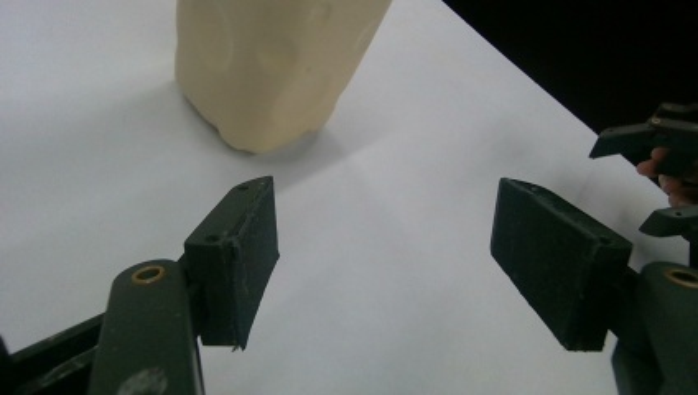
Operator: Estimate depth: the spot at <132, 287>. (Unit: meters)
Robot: 0.066 m
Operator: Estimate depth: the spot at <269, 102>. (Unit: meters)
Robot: 0.177 m
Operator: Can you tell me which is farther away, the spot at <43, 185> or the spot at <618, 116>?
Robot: the spot at <618, 116>
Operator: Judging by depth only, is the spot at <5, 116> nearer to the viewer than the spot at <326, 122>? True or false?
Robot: true
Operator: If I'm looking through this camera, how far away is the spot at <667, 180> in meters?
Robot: 0.292 m
